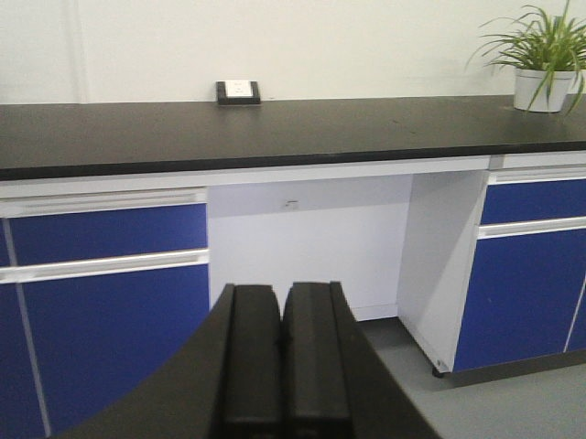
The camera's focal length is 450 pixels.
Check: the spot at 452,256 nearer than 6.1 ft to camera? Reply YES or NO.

YES

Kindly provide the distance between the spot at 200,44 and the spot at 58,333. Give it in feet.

~3.2 ft

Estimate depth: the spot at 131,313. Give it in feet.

~3.3 ft

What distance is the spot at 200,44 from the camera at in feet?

~4.9 ft

